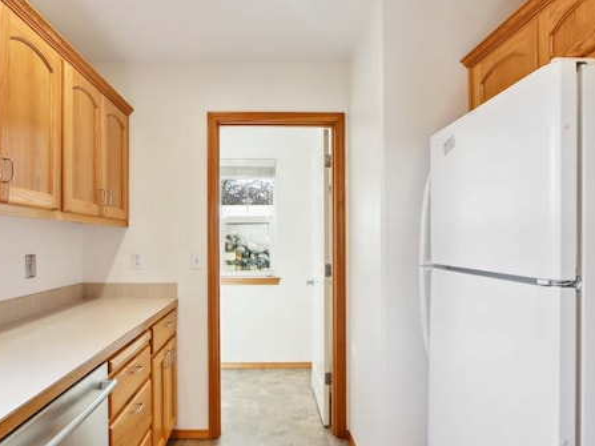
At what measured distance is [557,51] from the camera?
1516mm

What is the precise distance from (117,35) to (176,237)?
3.95ft

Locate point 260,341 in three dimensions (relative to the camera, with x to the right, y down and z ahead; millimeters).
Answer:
(-382, 1200, 4261)

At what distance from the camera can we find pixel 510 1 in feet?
6.98

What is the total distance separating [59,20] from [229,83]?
999mm

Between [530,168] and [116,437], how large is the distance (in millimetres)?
1635

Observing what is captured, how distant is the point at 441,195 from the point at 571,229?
2.07ft

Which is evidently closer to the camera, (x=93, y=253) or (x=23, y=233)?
(x=23, y=233)

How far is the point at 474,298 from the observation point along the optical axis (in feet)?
4.82

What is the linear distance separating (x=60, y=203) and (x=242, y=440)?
185 centimetres

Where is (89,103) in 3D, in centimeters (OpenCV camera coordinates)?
(-102, -59, 206)

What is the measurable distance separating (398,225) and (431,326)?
1.53 feet

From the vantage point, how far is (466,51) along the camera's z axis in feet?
6.84

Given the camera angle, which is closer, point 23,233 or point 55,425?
point 55,425

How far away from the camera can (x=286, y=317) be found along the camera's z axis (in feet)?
14.1

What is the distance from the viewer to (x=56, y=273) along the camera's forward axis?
228 cm

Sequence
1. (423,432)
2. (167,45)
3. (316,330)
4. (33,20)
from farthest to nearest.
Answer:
(316,330) > (167,45) > (423,432) > (33,20)

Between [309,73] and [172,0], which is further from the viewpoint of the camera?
[309,73]

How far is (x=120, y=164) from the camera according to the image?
2515 millimetres

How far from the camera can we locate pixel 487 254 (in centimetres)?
140

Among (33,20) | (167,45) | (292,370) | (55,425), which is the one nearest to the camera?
(55,425)

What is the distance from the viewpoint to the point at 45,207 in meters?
1.62

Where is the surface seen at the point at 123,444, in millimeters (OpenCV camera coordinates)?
(-680, 863, 1587)
